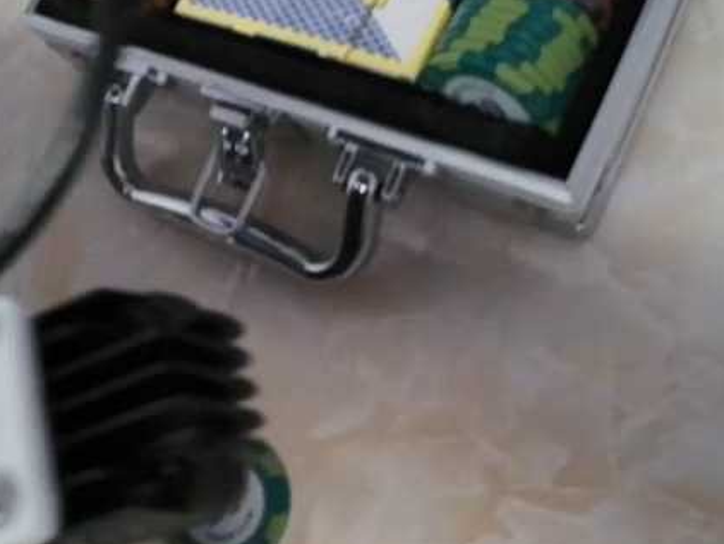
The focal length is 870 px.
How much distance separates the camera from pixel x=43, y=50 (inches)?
12.8
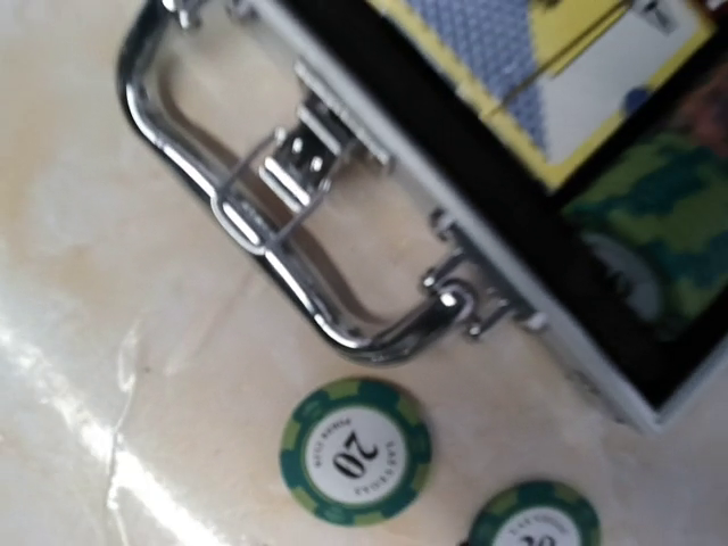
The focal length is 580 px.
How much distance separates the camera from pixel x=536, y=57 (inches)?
5.0
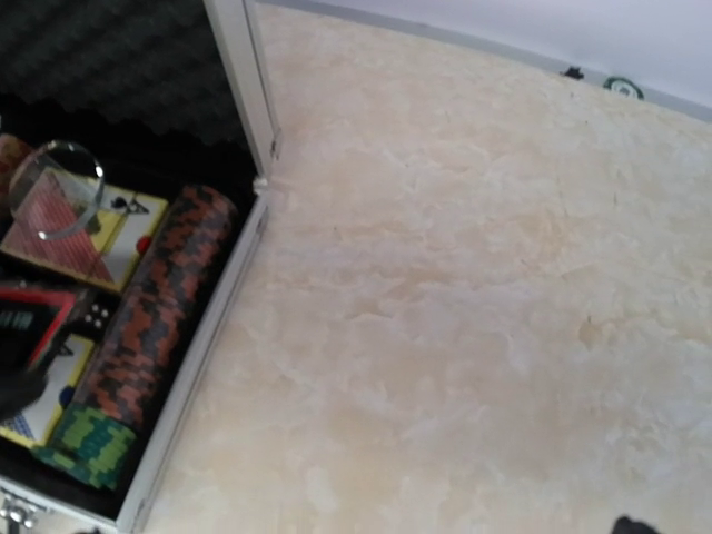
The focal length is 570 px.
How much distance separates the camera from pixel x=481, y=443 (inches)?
11.8
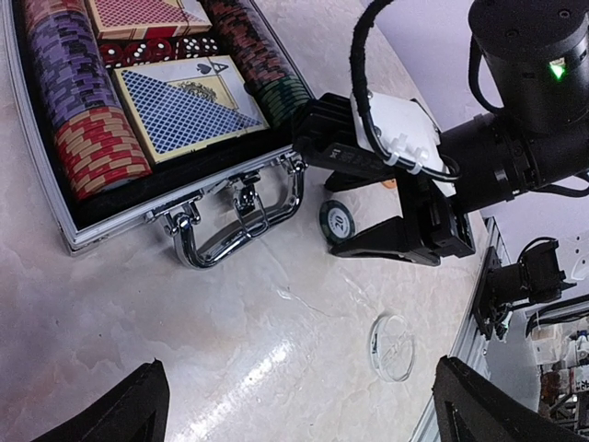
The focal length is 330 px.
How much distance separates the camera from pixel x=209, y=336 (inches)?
6.7
